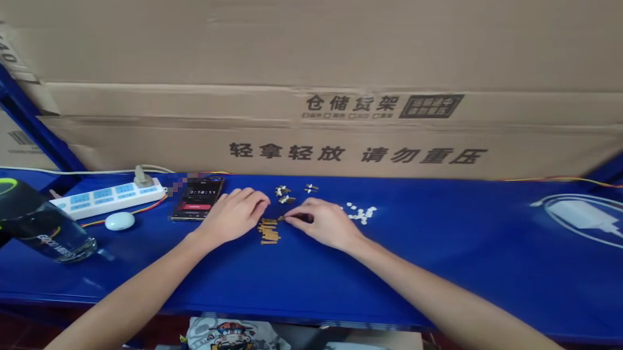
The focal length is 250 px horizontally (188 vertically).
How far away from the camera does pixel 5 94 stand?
38.3 cm

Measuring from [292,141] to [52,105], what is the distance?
0.44m

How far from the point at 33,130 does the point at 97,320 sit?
0.51 meters

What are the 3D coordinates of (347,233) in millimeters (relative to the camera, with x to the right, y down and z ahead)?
(53, 113, 374)

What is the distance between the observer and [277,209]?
468 millimetres

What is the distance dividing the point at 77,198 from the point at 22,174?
0.21 meters

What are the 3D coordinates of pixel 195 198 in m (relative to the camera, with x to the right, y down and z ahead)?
(-0.227, 0.056, 0.464)

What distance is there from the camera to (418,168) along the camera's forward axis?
1.990 ft

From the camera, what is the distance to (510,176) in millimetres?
631

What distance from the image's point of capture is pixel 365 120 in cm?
49.2

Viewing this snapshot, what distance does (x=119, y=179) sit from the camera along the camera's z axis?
0.54 metres

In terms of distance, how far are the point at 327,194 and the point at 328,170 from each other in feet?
0.24

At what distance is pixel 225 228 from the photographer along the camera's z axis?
1.149 ft

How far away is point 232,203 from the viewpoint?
38.4 cm

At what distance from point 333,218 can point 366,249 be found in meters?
0.07

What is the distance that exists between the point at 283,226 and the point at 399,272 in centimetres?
19.8

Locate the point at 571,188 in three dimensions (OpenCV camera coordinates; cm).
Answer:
(53.3, 5.2, 66.8)

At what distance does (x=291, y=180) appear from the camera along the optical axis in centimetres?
58.0
